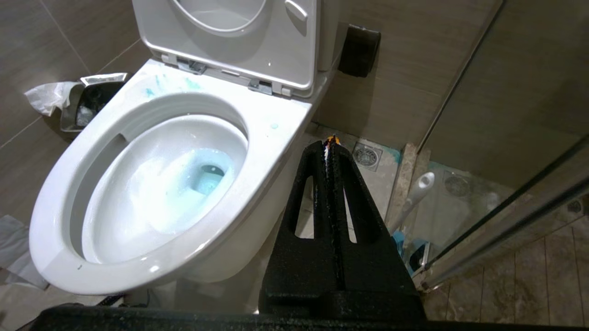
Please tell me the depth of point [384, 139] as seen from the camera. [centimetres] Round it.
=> 106
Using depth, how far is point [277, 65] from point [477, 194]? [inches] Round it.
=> 30
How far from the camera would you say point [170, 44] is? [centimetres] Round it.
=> 63
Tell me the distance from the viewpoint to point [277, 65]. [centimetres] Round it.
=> 57
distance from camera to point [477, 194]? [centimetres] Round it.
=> 94
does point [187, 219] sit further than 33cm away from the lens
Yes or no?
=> yes
